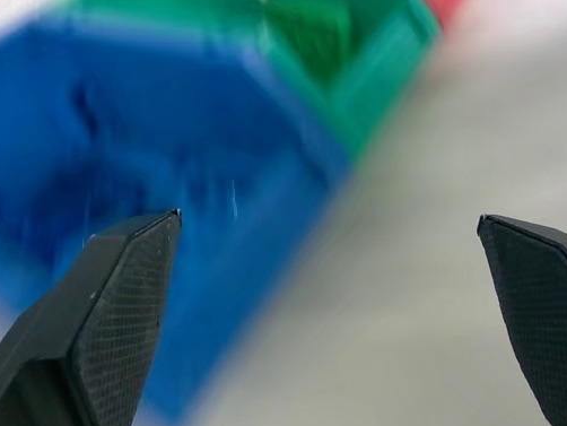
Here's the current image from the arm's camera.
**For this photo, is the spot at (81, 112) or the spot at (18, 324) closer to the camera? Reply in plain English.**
Between the spot at (81, 112) and the spot at (18, 324), the one closer to the camera is the spot at (18, 324).

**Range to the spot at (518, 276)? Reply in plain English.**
The camera sees the spot at (518, 276) at a depth of 8.4 cm.

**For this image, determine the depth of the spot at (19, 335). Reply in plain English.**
The camera is separated from the spot at (19, 335) by 6.1 cm.

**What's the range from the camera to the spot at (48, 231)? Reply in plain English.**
Seen from the camera, the spot at (48, 231) lies at a depth of 21.2 cm.

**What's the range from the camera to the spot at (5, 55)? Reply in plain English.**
From the lens, the spot at (5, 55) is about 20.1 cm away.

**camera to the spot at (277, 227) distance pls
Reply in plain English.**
The camera sees the spot at (277, 227) at a depth of 15.8 cm.

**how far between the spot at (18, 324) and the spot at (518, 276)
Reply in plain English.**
The distance separating the spot at (18, 324) and the spot at (518, 276) is roughly 8.4 cm.

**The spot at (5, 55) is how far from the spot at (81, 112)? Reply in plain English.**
Measured in 3D, the distance from the spot at (81, 112) to the spot at (5, 55) is 4.1 cm.

